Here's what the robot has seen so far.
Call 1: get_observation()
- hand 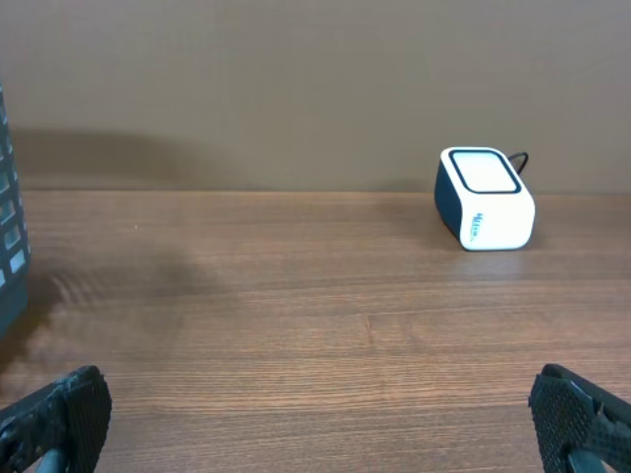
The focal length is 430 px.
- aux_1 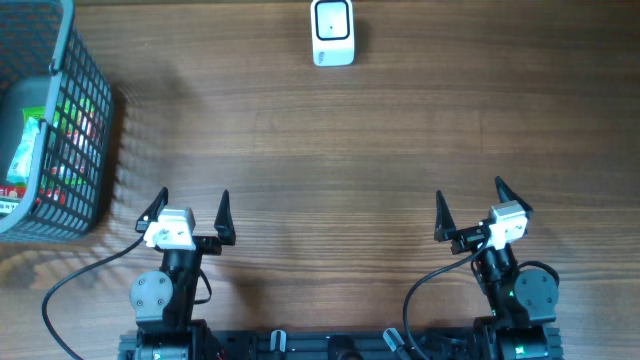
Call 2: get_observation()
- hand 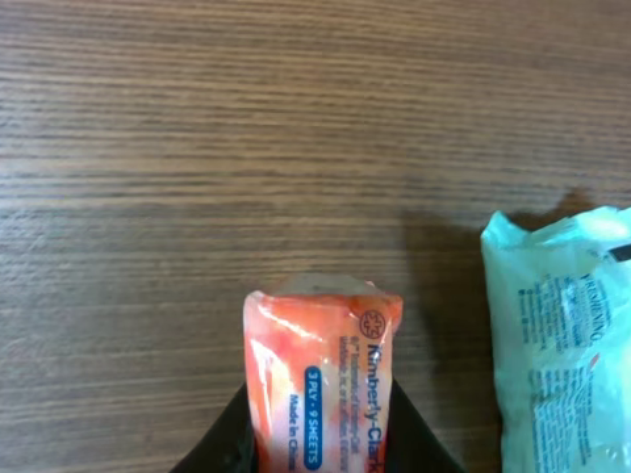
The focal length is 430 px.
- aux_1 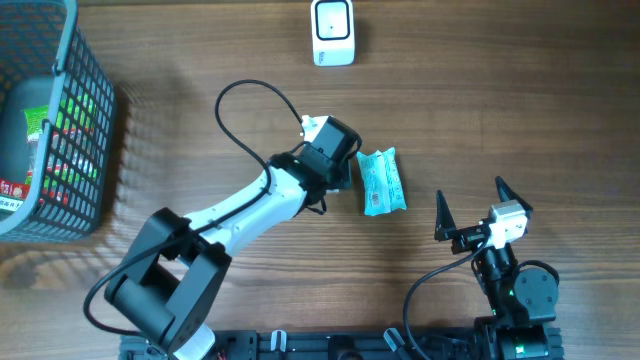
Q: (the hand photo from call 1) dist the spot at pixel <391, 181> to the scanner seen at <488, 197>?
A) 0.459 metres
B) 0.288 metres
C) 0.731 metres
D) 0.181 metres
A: D)
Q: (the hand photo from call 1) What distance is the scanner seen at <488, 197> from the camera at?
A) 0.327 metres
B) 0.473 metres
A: B)
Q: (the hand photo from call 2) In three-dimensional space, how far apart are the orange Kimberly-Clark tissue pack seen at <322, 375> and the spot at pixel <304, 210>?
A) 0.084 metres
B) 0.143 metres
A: A)
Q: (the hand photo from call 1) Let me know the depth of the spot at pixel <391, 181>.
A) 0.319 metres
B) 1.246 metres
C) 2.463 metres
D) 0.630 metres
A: D)
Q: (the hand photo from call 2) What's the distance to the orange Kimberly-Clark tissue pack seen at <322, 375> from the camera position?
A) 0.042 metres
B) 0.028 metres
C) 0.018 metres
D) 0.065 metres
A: D)
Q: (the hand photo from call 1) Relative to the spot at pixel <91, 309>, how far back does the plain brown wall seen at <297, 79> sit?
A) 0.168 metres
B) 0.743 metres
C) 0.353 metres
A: A)
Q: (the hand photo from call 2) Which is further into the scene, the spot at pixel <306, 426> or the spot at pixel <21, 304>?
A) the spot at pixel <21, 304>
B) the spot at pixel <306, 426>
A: A)
